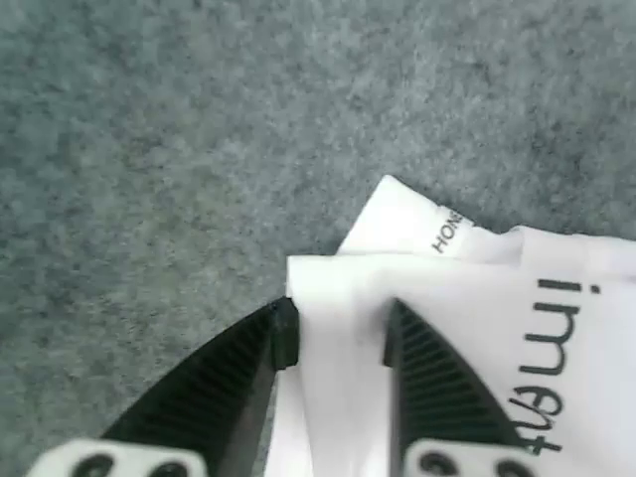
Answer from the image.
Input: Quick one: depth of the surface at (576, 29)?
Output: 12.7 centimetres
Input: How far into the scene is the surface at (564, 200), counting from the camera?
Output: 13.8 centimetres
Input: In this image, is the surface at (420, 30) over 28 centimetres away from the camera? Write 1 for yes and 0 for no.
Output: 0
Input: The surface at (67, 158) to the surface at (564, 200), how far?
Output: 14.8 centimetres
